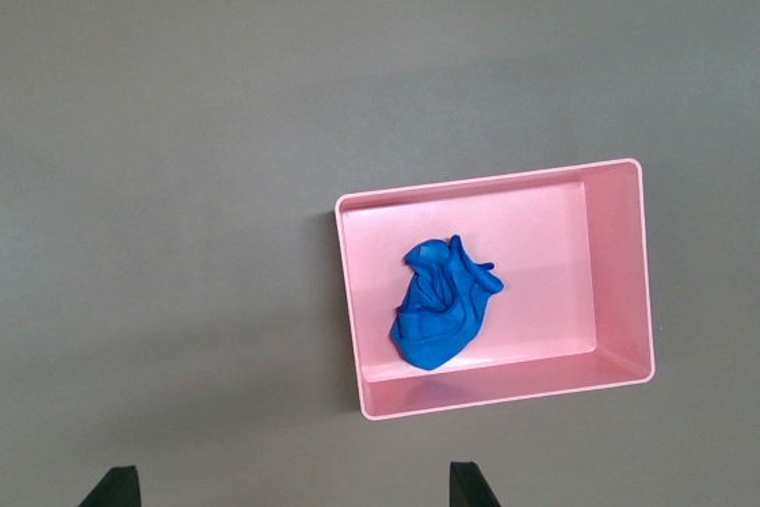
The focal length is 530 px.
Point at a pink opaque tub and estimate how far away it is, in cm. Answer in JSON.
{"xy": [560, 232], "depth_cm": 63.7}
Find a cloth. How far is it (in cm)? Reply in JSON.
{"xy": [442, 311], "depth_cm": 61.9}
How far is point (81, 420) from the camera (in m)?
0.66
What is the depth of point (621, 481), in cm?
68.0
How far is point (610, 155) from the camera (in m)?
0.63
